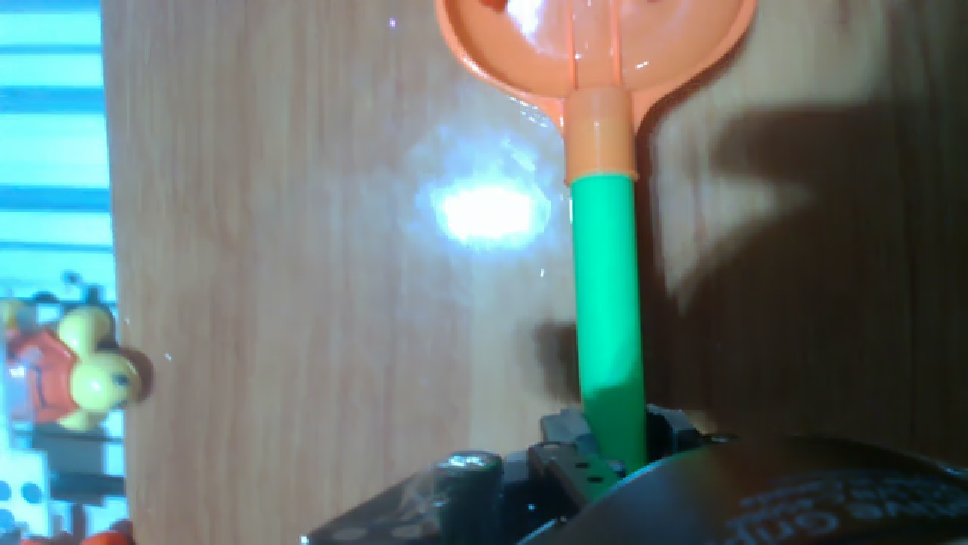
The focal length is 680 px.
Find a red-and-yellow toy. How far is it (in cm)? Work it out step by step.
Location: (76, 379)
Endpoints: (71, 311), (71, 429)
Span in pixels = 429 - 311 = 118 px
True span: about 5.3 cm
Depth = focal length * true span / span in pixels = 680 * 5.3 / 118 = 30.5 cm
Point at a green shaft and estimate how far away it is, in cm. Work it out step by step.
Location: (602, 202)
Endpoints: (578, 325), (640, 321)
Span in pixels = sqrt((640 - 578)^2 + (325 - 321)^2) = 62 px
True span: about 1.6 cm
Depth = focal length * true span / span in pixels = 680 * 1.6 / 62 = 17.5 cm
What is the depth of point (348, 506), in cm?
31.1
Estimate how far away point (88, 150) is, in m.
0.309
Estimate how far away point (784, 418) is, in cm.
27.9
